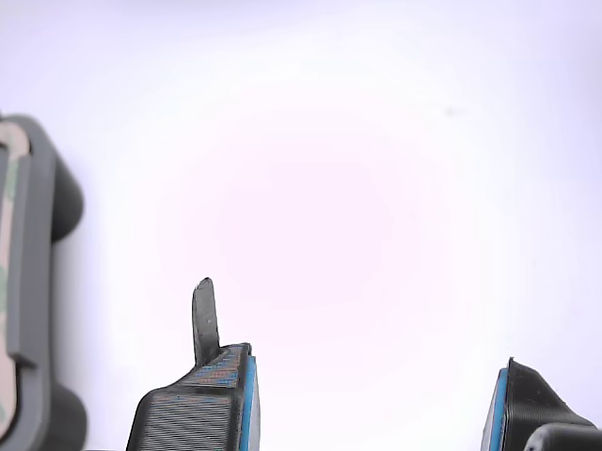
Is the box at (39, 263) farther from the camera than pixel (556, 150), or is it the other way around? pixel (556, 150)
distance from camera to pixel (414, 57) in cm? Roughly 34.7 cm from the viewpoint.
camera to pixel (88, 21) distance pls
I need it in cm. Somewhere near 37.6 cm.
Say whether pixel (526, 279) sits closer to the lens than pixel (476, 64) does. Yep
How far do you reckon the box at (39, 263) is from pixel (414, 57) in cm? Around 22.7 cm, point to point.
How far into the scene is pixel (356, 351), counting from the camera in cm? Approximately 28.1 cm.
